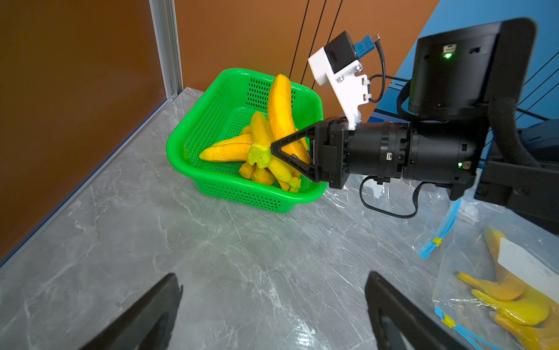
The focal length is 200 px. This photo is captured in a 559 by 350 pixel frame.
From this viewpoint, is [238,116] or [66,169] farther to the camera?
[238,116]

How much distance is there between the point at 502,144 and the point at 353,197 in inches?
11.81

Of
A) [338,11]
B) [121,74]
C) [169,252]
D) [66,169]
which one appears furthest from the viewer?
[338,11]

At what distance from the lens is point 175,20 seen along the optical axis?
49.7 centimetres

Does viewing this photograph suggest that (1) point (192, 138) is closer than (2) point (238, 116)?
Yes

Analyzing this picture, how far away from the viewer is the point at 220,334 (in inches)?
9.59

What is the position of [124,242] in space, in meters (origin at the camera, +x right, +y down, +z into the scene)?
(-0.220, 0.097, 0.288)

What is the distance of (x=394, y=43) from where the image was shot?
18.85 inches

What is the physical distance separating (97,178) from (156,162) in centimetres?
9.5

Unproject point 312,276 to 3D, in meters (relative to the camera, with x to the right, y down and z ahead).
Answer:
(0.061, 0.156, 0.310)

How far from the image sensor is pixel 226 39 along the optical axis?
521 mm

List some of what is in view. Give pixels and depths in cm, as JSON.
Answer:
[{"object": "greenish stem", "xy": [260, 153], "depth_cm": 28.6}]

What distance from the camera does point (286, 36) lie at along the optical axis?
49.9 cm

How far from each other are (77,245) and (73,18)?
0.32 metres

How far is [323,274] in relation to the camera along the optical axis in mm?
316

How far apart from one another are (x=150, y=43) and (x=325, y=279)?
0.62 m

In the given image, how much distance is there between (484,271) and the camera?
1.248ft

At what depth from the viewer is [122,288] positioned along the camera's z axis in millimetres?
253
